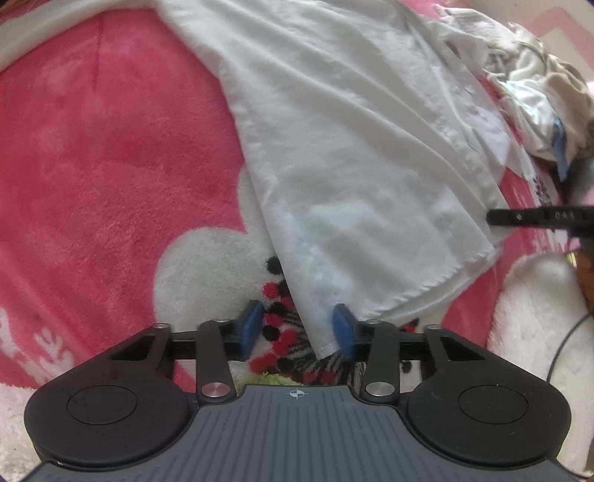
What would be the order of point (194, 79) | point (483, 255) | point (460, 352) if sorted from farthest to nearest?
point (483, 255) → point (194, 79) → point (460, 352)

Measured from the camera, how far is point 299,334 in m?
0.153

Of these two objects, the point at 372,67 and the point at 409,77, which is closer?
the point at 372,67

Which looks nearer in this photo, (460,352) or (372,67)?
(460,352)

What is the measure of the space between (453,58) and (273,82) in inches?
15.39

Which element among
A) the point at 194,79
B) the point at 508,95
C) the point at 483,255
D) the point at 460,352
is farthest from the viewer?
the point at 508,95

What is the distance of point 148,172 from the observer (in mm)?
138

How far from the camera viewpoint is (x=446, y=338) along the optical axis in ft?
0.266

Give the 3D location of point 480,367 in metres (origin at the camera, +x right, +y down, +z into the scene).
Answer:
(0.052, 0.035, 0.062)

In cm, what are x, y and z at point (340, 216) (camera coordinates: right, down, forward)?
(2.4, -1.8, 17.2)

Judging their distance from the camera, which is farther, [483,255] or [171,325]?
[483,255]

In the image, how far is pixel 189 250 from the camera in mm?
139

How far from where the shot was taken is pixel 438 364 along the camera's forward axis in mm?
67

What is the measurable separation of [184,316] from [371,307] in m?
0.105

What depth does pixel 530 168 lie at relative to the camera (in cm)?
41.5

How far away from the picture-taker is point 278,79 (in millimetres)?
184

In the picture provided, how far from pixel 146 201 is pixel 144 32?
0.167 meters

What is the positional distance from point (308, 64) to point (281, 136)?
0.311ft

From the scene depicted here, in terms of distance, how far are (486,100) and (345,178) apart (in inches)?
16.53

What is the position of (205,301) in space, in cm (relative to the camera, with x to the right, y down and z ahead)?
(-5.0, 2.9, 13.6)

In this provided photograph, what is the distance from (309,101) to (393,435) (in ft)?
0.648

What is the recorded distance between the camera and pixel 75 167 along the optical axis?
0.392ft

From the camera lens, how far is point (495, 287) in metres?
0.244
